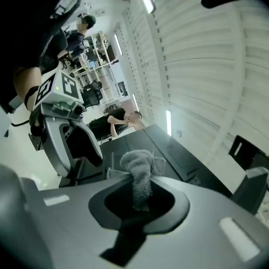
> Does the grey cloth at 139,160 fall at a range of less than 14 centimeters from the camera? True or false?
True
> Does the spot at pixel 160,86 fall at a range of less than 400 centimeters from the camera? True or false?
True
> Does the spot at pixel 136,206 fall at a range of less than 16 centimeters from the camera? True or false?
True
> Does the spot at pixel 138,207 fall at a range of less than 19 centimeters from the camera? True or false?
True
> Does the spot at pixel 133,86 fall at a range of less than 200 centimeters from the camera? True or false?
False
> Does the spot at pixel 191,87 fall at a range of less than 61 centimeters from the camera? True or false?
False
